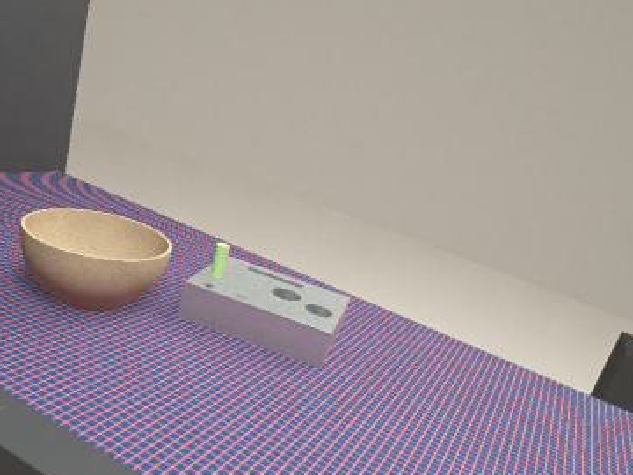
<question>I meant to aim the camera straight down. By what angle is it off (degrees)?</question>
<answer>76°</answer>
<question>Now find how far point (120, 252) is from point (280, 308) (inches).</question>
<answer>8.5 inches</answer>
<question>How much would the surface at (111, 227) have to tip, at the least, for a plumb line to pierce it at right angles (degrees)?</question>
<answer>83°</answer>
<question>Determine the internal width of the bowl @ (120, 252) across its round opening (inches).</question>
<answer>6.0 inches</answer>
